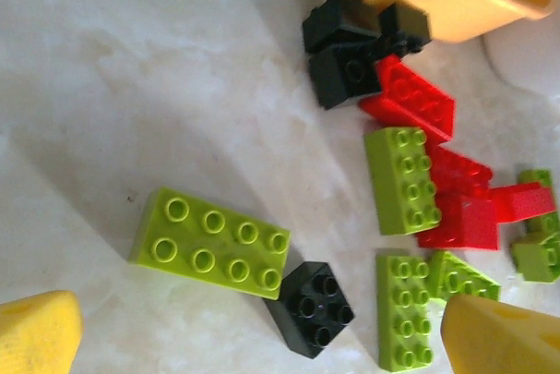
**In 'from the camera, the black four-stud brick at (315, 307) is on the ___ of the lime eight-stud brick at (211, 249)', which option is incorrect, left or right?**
Left.

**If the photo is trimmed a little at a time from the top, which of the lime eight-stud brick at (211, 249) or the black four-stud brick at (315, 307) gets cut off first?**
The lime eight-stud brick.

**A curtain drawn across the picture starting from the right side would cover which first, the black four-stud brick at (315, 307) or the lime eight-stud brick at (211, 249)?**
The black four-stud brick.

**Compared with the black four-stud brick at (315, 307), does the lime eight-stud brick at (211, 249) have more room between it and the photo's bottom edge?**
Yes.

